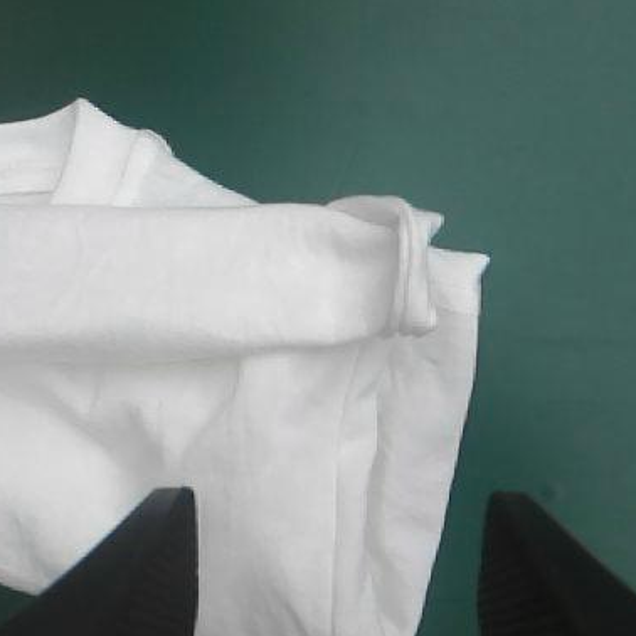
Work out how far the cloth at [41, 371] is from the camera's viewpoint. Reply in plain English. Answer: Measured from the camera, the cloth at [41, 371] is 26.5 cm away.
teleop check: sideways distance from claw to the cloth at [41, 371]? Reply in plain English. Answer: The side-to-side move that centers the gripper on the cloth at [41, 371] is 9.3 cm left.
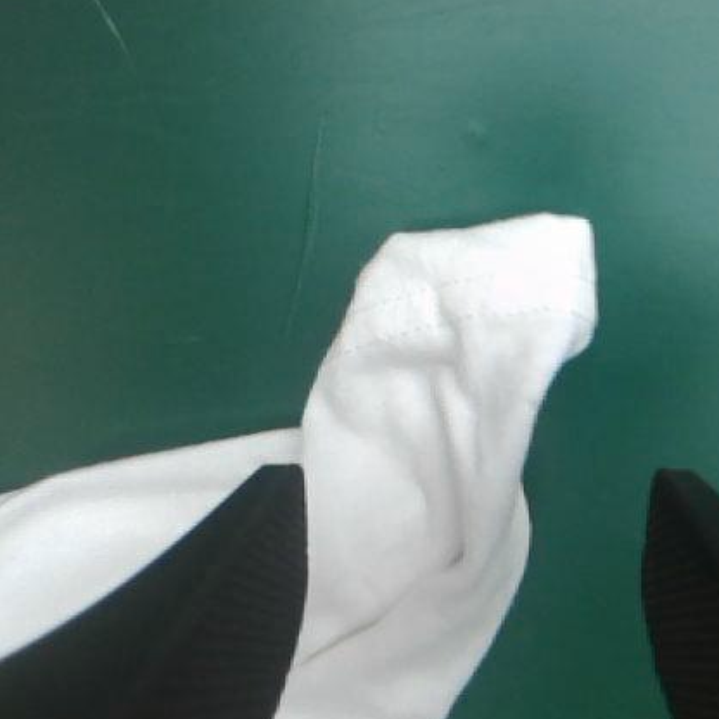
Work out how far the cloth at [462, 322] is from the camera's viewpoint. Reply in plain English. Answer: Measured from the camera, the cloth at [462, 322] is 15.7 cm away.
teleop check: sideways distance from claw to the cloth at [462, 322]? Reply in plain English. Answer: The side-to-side move that centers the gripper on the cloth at [462, 322] is 0.2 cm left.
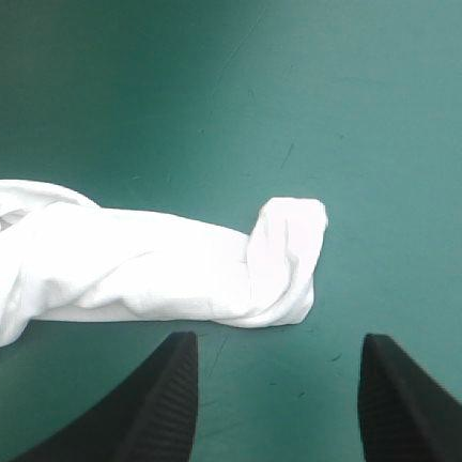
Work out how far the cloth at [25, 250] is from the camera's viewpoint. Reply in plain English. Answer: Measured from the camera, the cloth at [25, 250] is 34.8 cm away.
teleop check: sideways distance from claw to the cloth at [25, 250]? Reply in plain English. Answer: The side-to-side move that centers the gripper on the cloth at [25, 250] is 16.4 cm left.
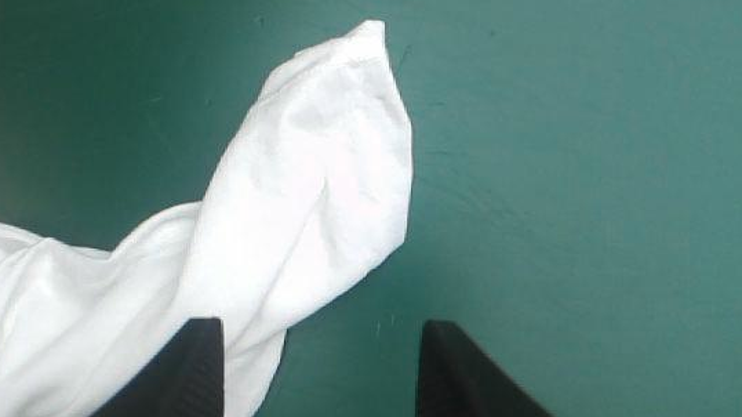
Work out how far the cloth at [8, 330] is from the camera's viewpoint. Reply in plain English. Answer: Measured from the camera, the cloth at [8, 330] is 29.2 cm away.
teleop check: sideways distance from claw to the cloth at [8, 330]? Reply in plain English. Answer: The side-to-side move that centers the gripper on the cloth at [8, 330] is 13.1 cm left.
